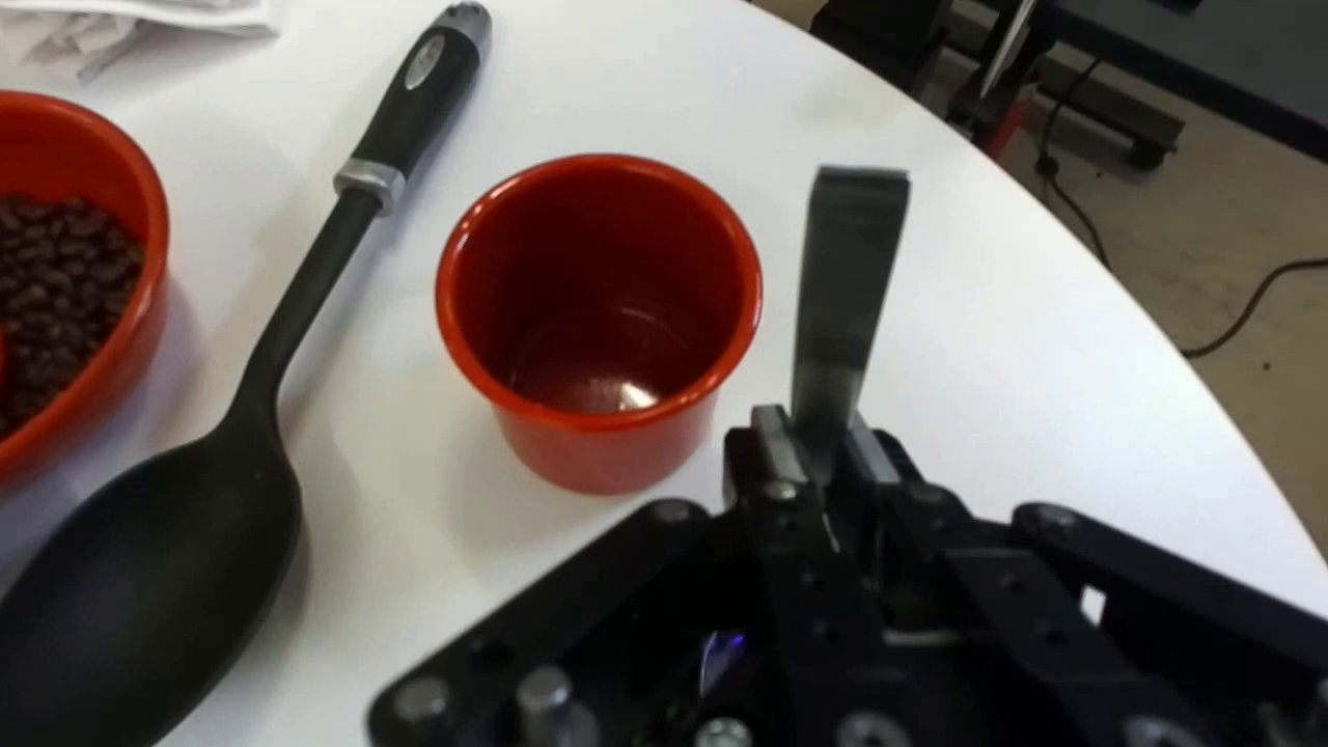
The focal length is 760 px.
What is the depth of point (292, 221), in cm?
32.3
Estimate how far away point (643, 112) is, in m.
0.353
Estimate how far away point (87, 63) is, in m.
0.343
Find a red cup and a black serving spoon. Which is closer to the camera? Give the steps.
Red cup: at (597, 292), depth ~ 29.0 cm
Black serving spoon: at (136, 603), depth ~ 22.6 cm
Depths: 22.6 < 29.0
Closer: black serving spoon
